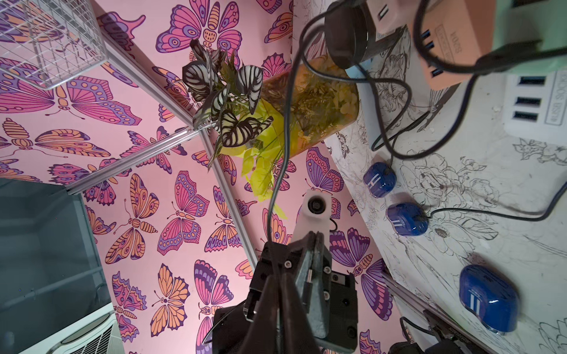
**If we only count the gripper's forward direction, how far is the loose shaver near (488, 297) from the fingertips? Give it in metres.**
0.088

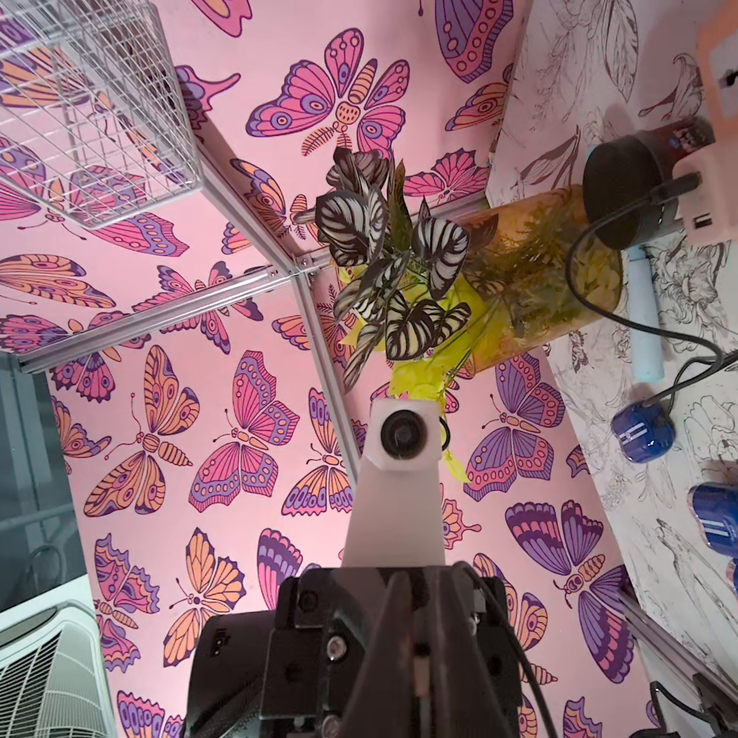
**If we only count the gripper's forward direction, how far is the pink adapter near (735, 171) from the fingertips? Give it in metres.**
0.135

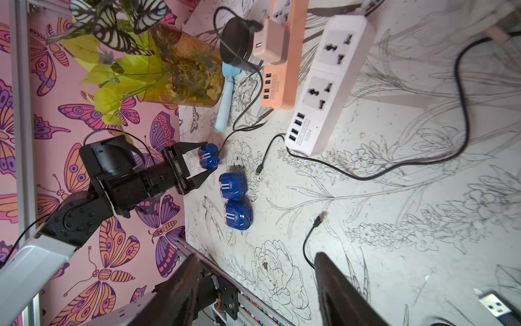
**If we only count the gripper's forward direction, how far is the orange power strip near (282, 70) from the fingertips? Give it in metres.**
0.238

